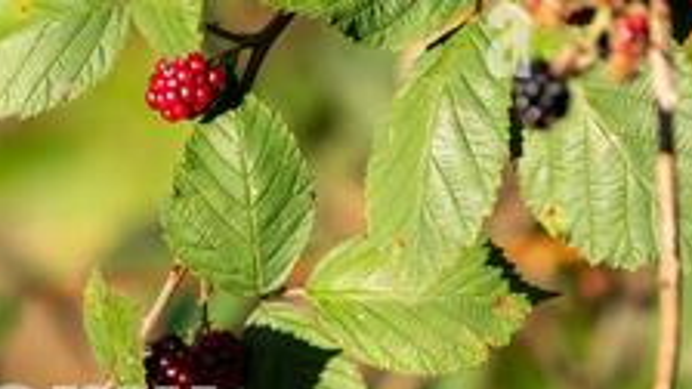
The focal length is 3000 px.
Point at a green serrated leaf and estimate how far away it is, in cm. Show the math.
Pixel: (406, 310)
Endpoints: (264, 307), (526, 313)
Size in pixels = √((526 - 264)² + (313 - 307)²) = 262 px
True size ≈ 4.2 cm
Depth = focal length · true size / size in pixels = 3000 · 4.2 / 262 = 48.1 cm
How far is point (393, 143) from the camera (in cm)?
47.0
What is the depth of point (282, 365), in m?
0.484
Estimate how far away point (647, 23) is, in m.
0.443
